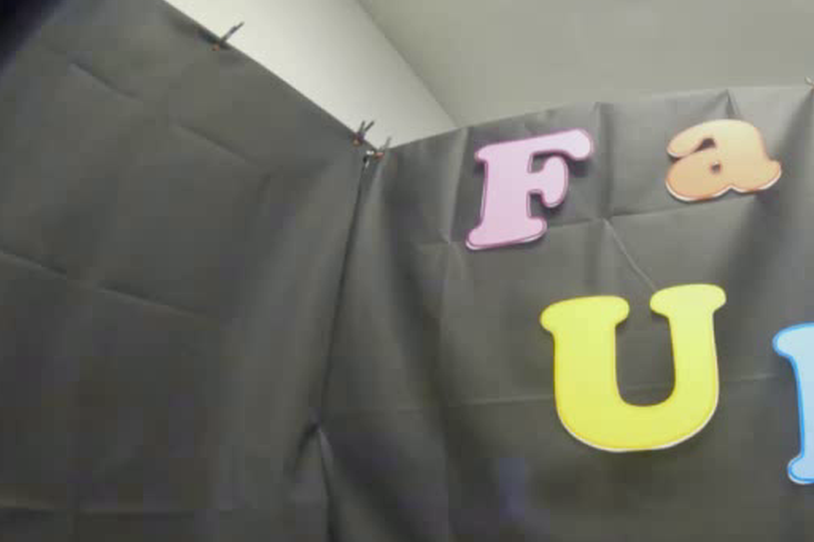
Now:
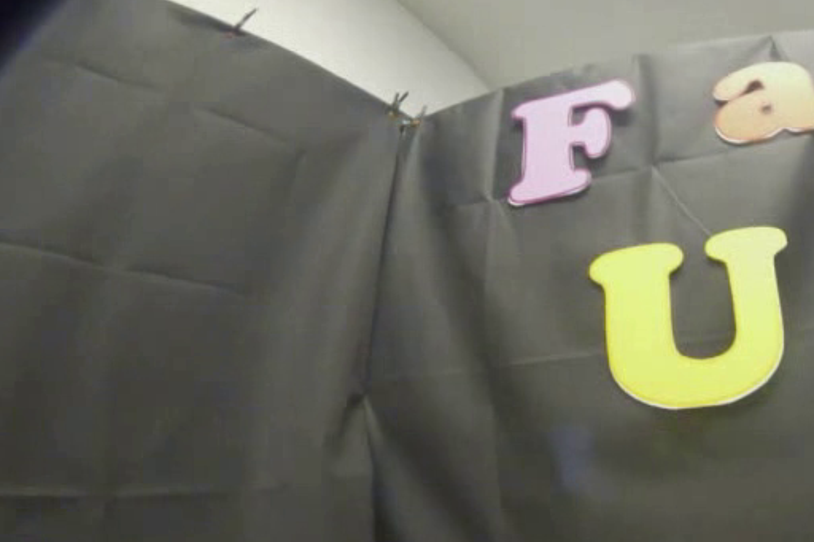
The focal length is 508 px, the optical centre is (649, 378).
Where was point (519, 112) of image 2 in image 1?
[481, 154]
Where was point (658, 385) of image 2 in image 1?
[602, 429]
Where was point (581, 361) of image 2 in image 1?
[530, 404]
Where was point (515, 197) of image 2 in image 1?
[473, 241]
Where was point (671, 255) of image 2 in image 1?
[618, 307]
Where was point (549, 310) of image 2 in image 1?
[501, 353]
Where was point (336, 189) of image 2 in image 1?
[301, 218]
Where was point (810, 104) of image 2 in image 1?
[757, 164]
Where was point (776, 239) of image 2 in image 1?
[716, 296]
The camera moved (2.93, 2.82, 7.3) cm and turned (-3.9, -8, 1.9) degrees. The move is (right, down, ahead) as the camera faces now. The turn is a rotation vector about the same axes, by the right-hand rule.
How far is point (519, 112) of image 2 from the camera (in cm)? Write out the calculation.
In image 1: (481, 154)
Lens distortion: too large to triangulate
Depth by eye ≈ 108.0 cm
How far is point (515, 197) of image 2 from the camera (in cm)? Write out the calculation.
In image 1: (473, 241)
Lens distortion: too large to triangulate
Depth by eye ≈ 101.8 cm
